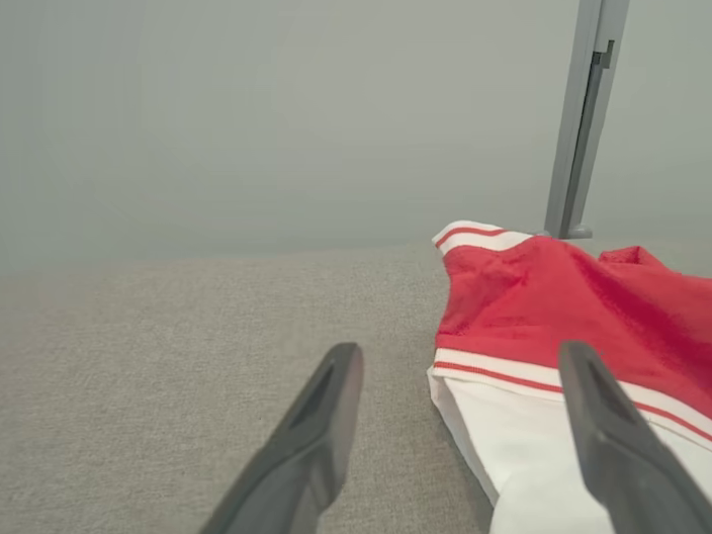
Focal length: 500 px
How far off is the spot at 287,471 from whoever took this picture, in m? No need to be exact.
It's roughly 0.07 metres from the lens.

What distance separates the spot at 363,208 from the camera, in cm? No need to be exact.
Close to 72 centimetres.

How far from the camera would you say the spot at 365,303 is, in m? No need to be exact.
Maybe 0.34 metres.

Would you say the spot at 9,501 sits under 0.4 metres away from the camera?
Yes

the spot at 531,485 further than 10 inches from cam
No

